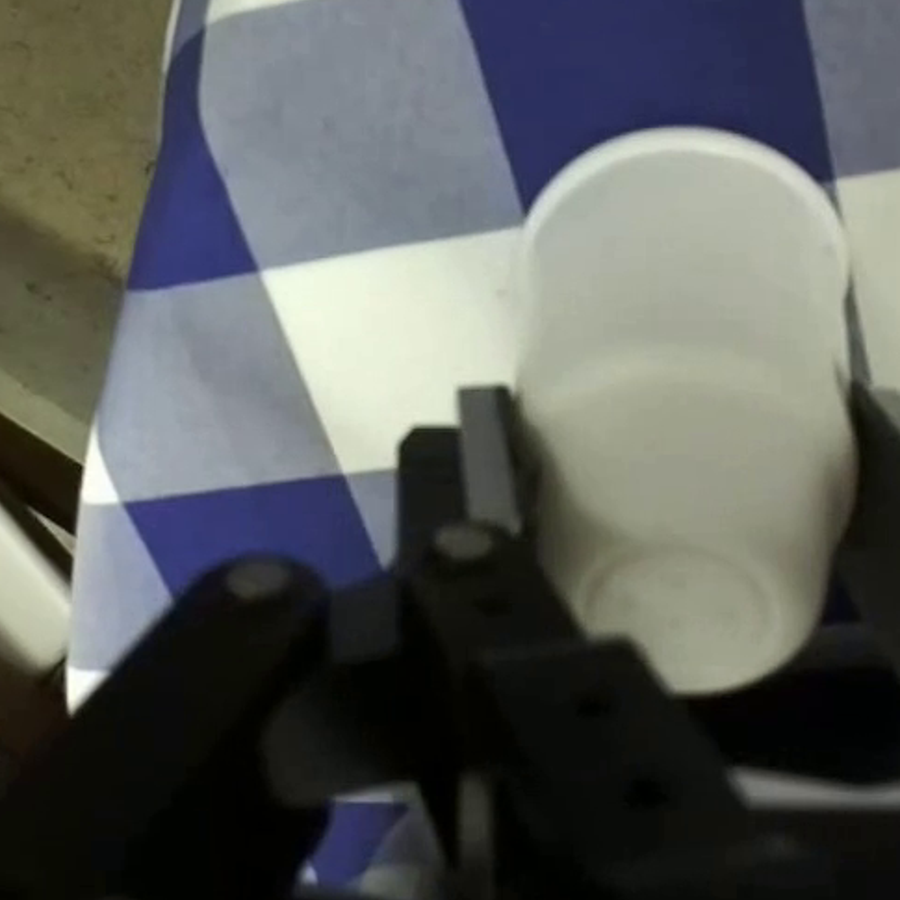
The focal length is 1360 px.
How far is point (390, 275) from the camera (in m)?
0.21
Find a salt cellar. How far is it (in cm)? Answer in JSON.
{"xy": [691, 377], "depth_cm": 15.4}
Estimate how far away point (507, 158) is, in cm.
19.6
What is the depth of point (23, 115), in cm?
134.9
